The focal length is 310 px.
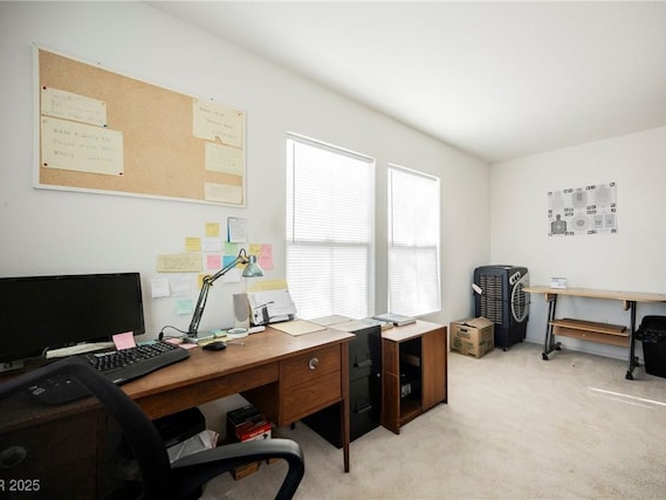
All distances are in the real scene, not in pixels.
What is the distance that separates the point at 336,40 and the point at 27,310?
6.97 ft

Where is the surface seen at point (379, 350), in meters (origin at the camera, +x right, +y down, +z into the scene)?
(0.34, 0.72, 2.17)

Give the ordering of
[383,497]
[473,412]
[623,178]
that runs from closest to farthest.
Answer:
[383,497] → [473,412] → [623,178]

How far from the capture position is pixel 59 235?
1.53m

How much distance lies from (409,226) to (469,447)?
2.09 metres

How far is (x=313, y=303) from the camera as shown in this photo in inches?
100

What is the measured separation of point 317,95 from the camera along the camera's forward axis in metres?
2.51

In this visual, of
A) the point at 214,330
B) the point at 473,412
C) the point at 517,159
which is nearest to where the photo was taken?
the point at 214,330

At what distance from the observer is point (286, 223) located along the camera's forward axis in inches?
92.0

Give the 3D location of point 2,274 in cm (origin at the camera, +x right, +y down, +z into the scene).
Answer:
(-143, 11, 142)

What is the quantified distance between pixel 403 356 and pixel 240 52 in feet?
8.22

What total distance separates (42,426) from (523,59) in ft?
9.53

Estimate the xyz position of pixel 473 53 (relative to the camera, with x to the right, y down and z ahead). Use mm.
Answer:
(960, -1336, 2036)

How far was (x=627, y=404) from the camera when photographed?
7.62 feet

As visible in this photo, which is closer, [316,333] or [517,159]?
[316,333]

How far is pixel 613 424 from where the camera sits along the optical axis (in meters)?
2.06

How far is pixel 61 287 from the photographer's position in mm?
1373

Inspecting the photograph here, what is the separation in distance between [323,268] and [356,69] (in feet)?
5.13

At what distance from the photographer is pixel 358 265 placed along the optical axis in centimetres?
287

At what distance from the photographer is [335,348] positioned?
1673mm

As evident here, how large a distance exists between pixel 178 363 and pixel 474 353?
3.19 meters

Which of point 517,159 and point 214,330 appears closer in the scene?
point 214,330
